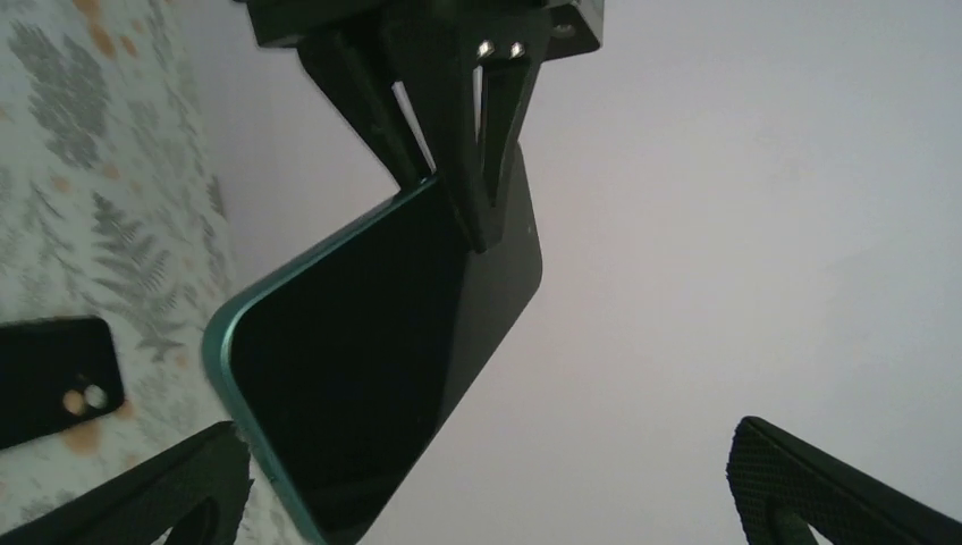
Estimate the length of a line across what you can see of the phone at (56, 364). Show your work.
Real size ≈ 7.7 cm
Endpoints: (52, 319), (63, 430)
Size in the image = √((63 − 52)² + (430 − 319)²) = 112 px
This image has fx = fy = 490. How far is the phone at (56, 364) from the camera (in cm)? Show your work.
Distance from the camera = focal length × real size ÷ size in the image = 490 × 7.7 ÷ 112 = 33.7 cm
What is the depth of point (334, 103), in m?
0.146
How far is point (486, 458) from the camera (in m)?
0.586
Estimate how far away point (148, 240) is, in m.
0.460
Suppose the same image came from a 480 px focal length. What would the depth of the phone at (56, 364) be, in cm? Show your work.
Distance from the camera = focal length × real size ÷ size in the image = 480 × 7.7 ÷ 112 = 33.0 cm
